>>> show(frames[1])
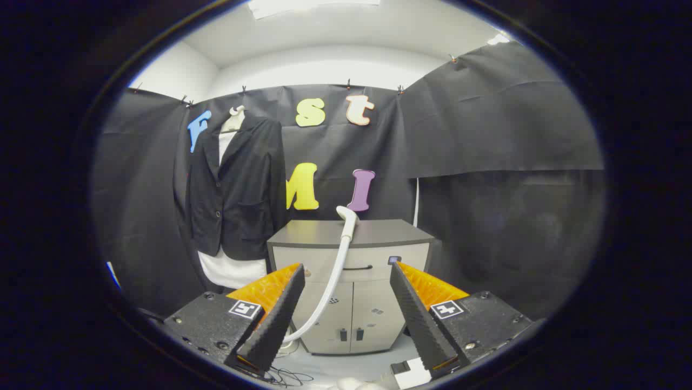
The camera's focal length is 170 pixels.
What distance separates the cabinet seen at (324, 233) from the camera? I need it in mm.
602 mm.
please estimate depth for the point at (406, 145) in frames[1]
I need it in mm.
1050 mm.
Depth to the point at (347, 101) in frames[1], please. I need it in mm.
1041 mm.
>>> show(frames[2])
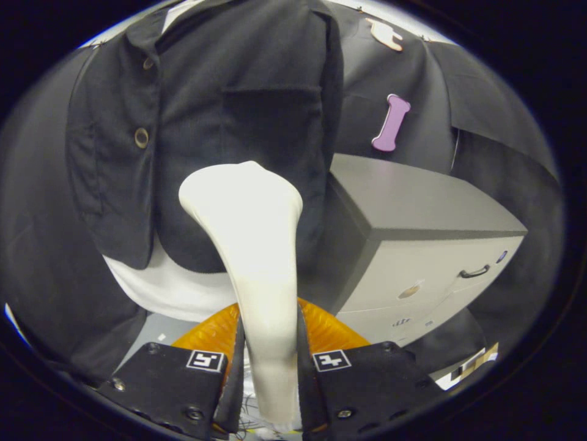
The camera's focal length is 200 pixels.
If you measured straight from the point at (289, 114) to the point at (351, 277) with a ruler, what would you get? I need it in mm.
208 mm.
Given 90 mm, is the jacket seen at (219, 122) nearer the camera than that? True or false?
False.
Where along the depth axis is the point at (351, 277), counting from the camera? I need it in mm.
205 mm.
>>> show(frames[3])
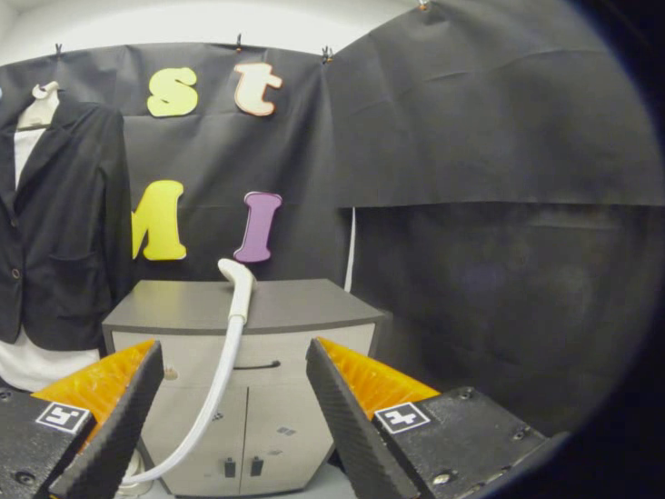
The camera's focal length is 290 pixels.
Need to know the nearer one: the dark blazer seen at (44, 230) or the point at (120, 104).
The dark blazer seen at (44, 230).
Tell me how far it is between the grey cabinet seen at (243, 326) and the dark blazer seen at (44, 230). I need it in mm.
451 mm.
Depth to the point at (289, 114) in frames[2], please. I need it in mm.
172 mm.
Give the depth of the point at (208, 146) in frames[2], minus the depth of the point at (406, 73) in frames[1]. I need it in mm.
-881 mm.
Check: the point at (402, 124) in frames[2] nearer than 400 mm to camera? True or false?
False.
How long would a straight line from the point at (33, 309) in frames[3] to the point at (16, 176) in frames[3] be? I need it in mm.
341 mm.
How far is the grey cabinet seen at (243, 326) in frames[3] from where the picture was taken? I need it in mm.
465 mm.
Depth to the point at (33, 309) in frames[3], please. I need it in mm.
338 mm.
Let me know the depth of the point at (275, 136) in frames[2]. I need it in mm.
181 mm.
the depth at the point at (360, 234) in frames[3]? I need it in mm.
1154 mm.
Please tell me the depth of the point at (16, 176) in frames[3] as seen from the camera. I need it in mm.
316 mm.
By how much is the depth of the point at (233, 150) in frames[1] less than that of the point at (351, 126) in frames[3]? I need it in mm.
454 mm.
